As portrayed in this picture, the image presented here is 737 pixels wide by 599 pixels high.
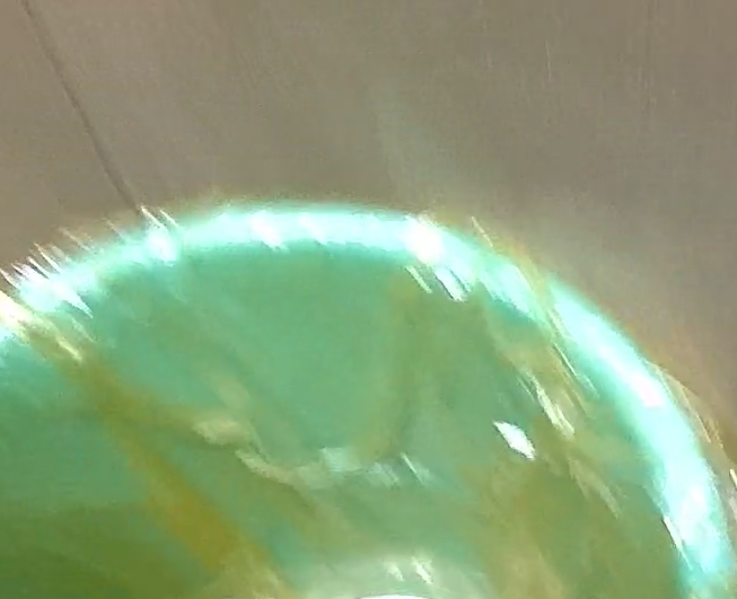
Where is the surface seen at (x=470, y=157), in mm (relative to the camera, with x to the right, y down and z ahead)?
(34, -49, 286)

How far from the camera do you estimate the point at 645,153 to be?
236 mm

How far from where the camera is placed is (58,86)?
0.361 metres

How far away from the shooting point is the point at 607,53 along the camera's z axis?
8.77 inches

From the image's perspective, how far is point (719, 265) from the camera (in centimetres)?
24.0

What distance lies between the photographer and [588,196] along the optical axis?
10.26 inches

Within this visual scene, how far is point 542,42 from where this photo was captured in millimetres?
235

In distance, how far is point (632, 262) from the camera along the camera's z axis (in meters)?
0.264

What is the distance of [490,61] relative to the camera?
0.253m

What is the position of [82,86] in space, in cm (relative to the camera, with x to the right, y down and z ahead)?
(-13.1, -10.1, 36.6)

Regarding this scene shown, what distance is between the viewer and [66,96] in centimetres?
36.7
